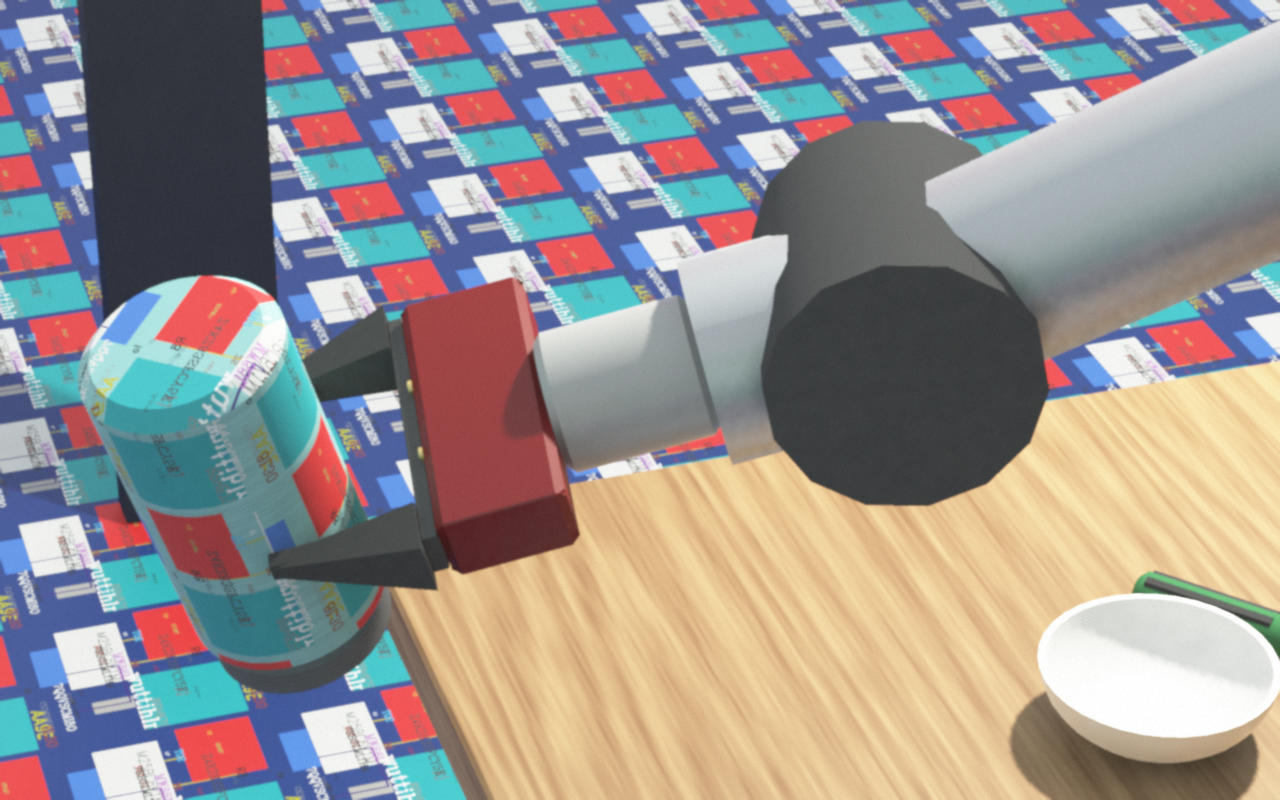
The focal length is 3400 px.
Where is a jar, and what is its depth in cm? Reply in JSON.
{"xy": [232, 476], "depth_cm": 115.8}
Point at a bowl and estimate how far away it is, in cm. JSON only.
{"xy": [1158, 676], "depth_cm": 148.5}
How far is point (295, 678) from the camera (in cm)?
123.8
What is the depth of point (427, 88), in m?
3.566
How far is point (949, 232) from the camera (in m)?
1.158
